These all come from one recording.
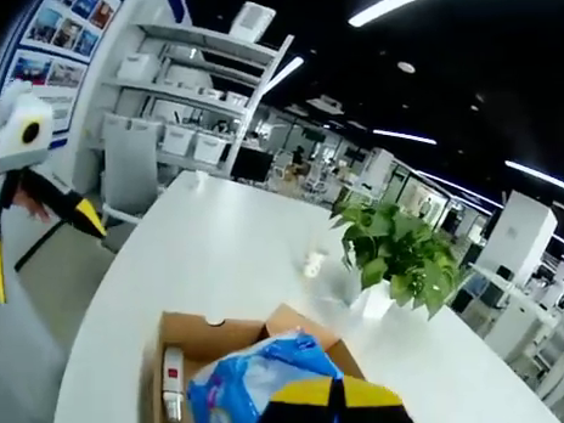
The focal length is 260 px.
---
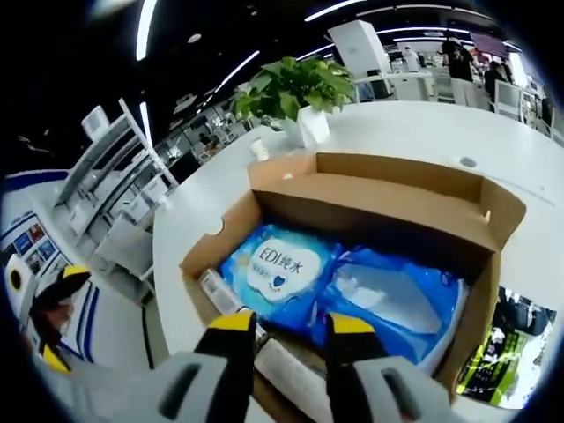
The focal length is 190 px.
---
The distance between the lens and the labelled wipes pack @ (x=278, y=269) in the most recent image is 0.2 metres.
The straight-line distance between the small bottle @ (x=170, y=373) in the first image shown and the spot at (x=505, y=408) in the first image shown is 0.8 metres.
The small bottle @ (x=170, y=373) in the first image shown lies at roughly 0.3 metres from the camera.
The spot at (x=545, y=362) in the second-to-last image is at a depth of 1.2 metres.
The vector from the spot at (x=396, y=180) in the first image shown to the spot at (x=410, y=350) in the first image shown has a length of 5.8 metres.
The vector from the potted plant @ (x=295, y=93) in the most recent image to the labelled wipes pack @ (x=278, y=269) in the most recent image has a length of 0.4 metres.
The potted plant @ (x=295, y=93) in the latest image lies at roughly 0.4 metres from the camera.
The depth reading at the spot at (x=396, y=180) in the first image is 5.7 metres.
